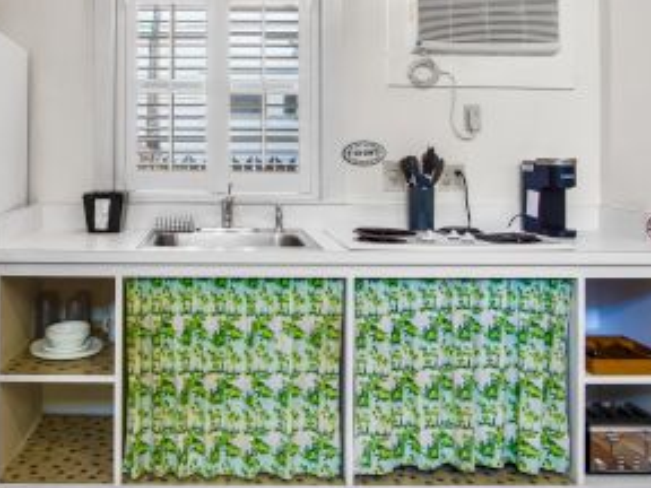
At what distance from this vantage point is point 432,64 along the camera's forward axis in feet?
9.60

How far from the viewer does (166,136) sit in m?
2.82

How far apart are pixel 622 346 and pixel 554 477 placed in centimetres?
55

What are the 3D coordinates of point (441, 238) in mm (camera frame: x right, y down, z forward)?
(403, -29, 2631)

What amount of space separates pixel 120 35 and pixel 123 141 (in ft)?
1.43

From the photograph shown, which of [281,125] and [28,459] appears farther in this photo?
[281,125]

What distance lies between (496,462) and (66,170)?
1889 mm

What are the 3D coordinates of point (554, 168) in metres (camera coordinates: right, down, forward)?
(0.85, -0.30, 2.81)

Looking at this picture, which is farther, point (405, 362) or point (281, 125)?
point (281, 125)

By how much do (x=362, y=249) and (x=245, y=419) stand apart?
0.66 metres

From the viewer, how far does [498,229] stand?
3031mm

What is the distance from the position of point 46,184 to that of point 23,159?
172 mm

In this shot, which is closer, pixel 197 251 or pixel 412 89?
pixel 197 251

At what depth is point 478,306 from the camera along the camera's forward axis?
2405 millimetres

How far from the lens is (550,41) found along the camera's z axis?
9.80 ft

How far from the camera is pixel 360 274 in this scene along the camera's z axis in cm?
231

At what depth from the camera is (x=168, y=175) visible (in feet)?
9.30

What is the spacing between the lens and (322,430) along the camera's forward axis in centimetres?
236

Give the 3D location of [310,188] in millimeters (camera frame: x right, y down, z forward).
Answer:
(-68, -233, 2930)

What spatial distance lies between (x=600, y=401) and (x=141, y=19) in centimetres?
234

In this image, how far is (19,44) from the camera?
8.70 ft
